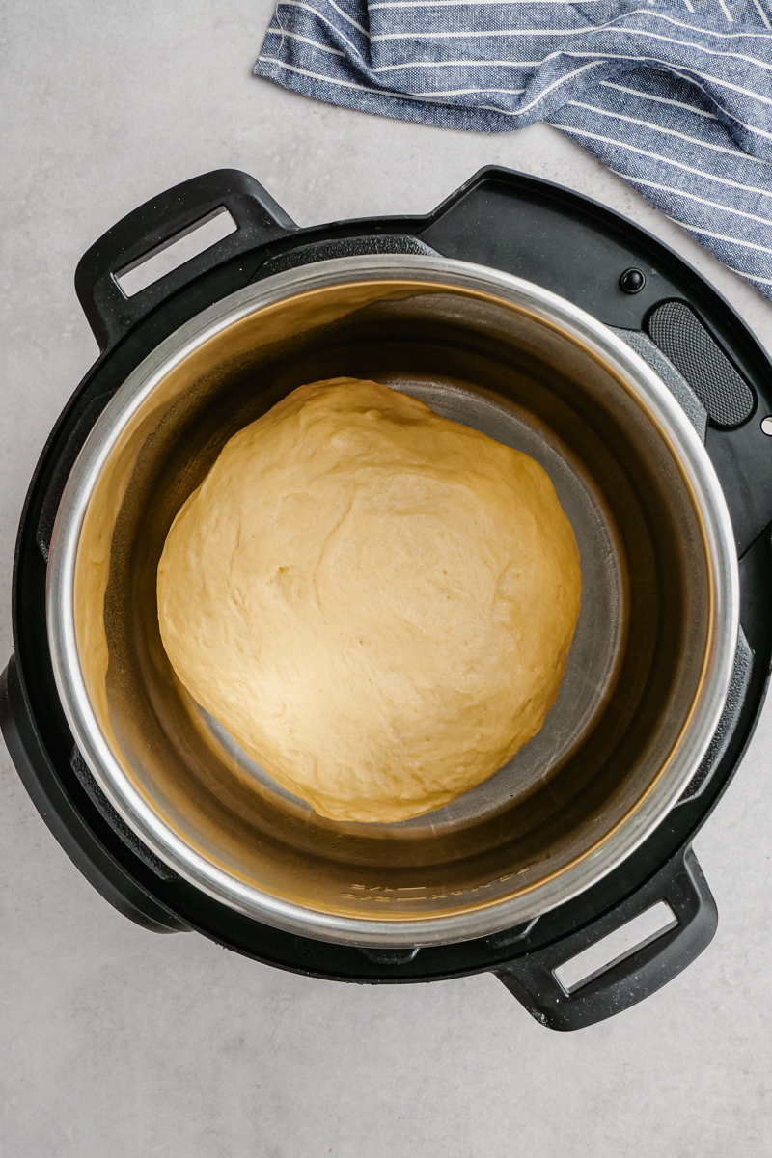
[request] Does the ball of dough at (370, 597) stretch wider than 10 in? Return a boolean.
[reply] false
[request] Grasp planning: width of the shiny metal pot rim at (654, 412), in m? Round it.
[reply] 0.22 m
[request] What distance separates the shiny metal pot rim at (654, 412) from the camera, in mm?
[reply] 307 mm
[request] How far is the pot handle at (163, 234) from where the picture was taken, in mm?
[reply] 333 mm
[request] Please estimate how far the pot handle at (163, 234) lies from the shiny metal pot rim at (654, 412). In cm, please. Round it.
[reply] 18 cm
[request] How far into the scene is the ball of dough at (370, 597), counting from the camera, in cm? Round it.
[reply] 35 cm
